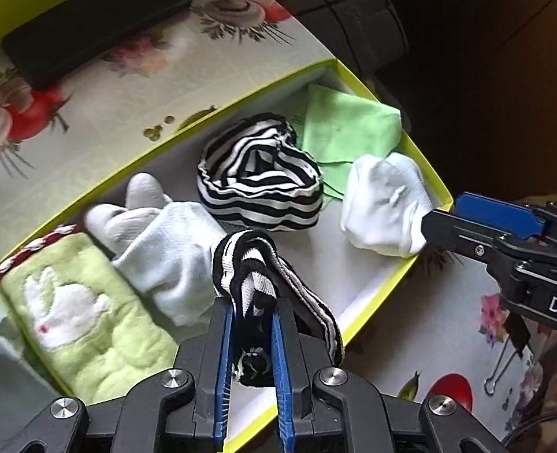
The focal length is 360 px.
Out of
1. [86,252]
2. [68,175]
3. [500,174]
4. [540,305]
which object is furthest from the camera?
[500,174]

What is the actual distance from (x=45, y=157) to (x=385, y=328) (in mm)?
269

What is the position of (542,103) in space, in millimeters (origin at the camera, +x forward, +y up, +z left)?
(666, 296, -669)

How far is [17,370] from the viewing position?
0.388 feet

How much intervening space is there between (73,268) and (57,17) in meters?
0.222

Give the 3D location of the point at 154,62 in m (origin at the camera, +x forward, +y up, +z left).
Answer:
(0.245, 0.129, 0.095)

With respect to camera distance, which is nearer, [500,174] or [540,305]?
[540,305]

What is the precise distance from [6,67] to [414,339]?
389mm

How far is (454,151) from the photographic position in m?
0.928

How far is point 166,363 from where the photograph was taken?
15.3 cm

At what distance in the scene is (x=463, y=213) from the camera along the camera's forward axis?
0.692 feet

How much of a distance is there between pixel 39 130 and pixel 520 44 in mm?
933

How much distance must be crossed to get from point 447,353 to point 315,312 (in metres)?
0.205

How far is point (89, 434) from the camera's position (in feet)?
0.201

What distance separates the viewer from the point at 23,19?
201 mm

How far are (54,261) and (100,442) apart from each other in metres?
0.113

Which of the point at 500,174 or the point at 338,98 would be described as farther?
the point at 500,174

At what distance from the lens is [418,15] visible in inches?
28.20

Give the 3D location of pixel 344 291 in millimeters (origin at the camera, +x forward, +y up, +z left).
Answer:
(240, -45, -46)

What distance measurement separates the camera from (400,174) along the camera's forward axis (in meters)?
0.238

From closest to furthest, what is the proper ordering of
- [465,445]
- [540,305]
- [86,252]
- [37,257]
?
[465,445]
[540,305]
[37,257]
[86,252]

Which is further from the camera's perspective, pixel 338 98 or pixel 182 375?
pixel 338 98

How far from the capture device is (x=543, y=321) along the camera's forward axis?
107 mm
